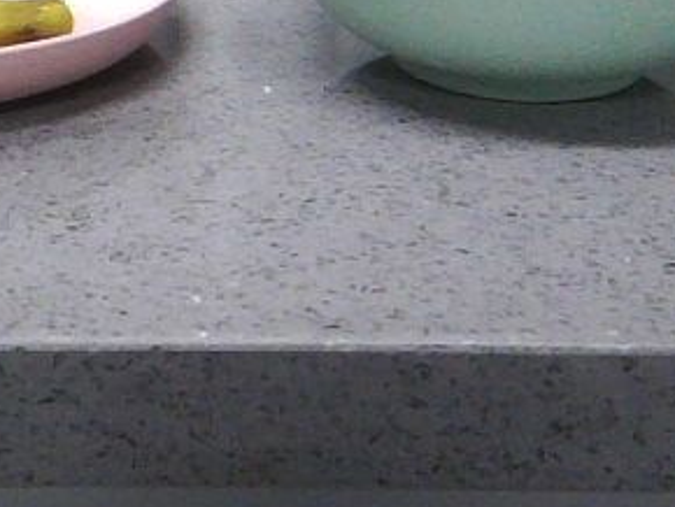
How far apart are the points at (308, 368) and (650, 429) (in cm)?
7.9
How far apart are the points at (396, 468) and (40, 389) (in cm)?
8.3
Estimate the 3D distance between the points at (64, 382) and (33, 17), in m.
0.14
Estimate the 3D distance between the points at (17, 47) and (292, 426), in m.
0.15
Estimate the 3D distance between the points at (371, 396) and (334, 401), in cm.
0.8
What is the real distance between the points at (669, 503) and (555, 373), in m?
0.07
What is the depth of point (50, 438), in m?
0.26
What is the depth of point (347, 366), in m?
0.25
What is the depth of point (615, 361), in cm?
25.1
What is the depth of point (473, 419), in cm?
25.7
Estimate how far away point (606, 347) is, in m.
0.25
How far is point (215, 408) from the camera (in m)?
0.26
